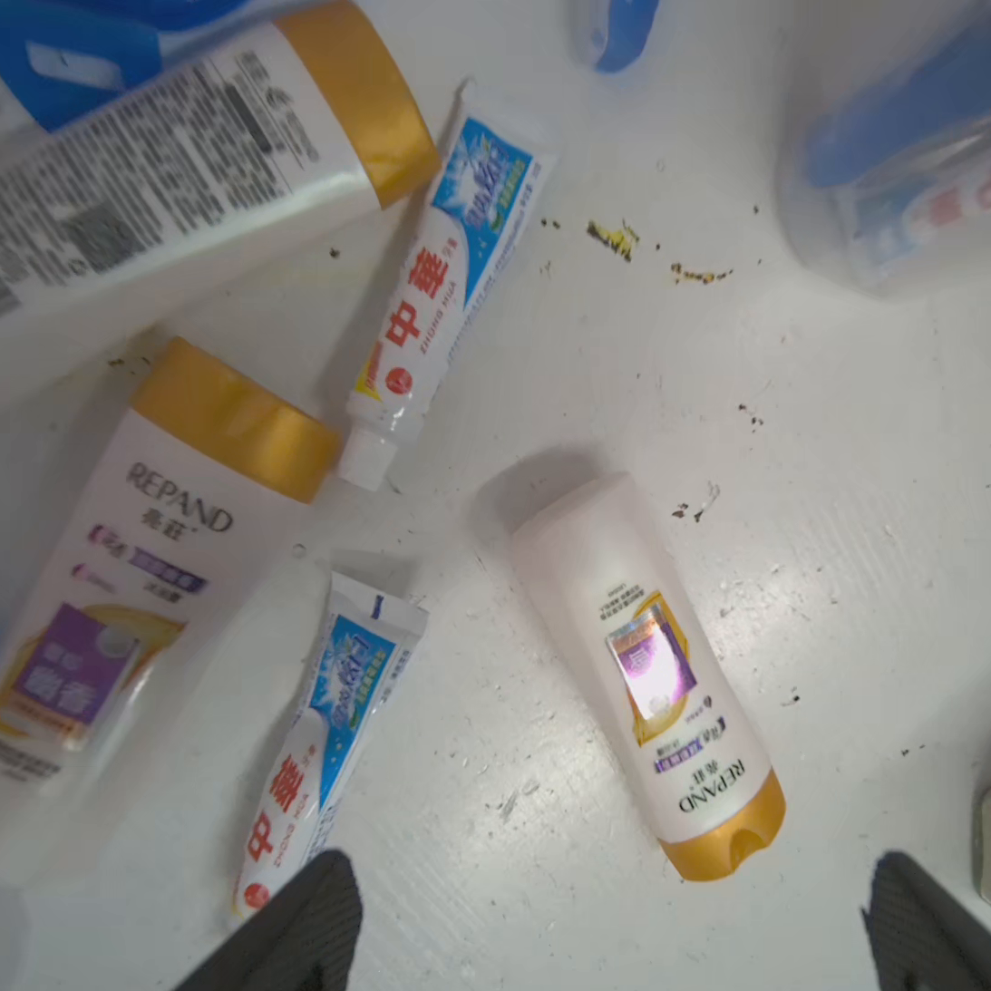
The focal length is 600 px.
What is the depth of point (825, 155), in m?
0.181
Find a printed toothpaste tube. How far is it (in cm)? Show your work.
Pixel: (499, 157)
Edge pixels: (376, 487), (515, 108)
Apparent size = sqrt((515 - 376)^2 + (487 - 108)^2) = 404 px
True size ≈ 10.3 cm
Distance from the camera = focal length * true size / apparent size = 600 * 10.3 / 404 = 15.3 cm
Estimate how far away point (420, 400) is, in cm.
15.6
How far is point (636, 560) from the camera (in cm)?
17.0
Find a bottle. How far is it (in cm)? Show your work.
Pixel: (596, 568)
Edge pixels: (561, 499), (742, 860)
Apparent size = sqrt((742 - 561)^2 + (860 - 499)^2) = 404 px
True size ≈ 11.4 cm
Distance from the camera = focal length * true size / apparent size = 600 * 11.4 / 404 = 16.9 cm
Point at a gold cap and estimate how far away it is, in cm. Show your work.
Pixel: (197, 395)
Edge pixels: (215, 459), (260, 386)
Apparent size = sqrt((260 - 215)^2 + (459 - 386)^2) = 86 px
True size ≈ 1.9 cm
Distance from the camera = focal length * true size / apparent size = 600 * 1.9 / 86 = 13.3 cm
